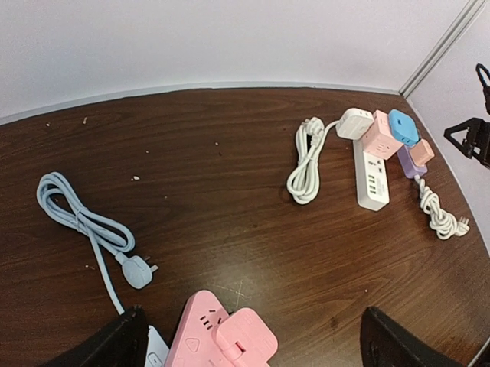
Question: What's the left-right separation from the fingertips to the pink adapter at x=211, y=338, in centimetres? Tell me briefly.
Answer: Maybe 4.5 centimeters left.

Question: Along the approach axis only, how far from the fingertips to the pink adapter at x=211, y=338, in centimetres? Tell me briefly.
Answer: The pink adapter at x=211, y=338 is 9.3 centimeters ahead.

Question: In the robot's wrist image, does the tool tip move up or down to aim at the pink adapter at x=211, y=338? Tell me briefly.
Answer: Shift down.

